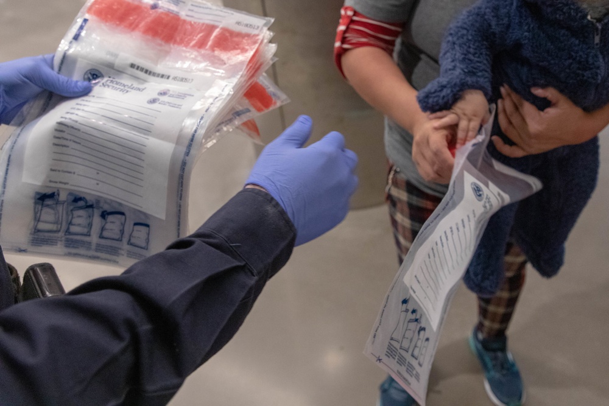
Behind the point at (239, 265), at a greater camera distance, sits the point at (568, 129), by 10 centimetres.
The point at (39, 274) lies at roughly 68 centimetres from the camera.
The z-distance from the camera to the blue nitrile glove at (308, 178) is 72 centimetres.
